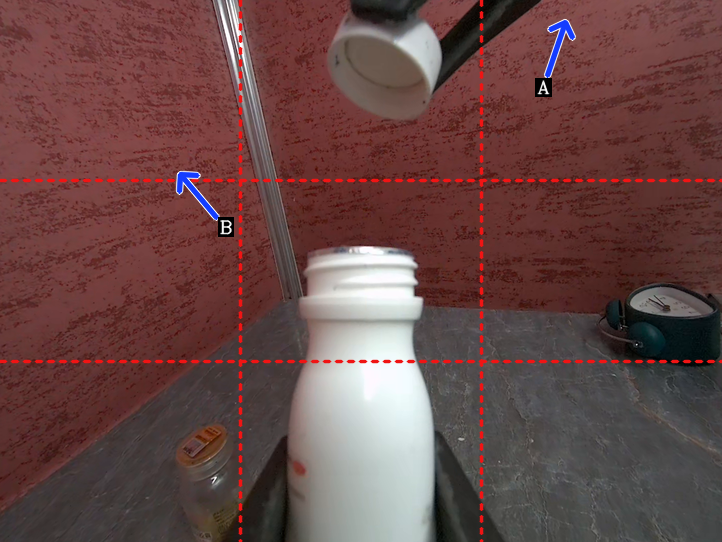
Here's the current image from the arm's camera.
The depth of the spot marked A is 46.5 cm.
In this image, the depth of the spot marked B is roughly 57.5 cm.
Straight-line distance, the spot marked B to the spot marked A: 61.9 cm.
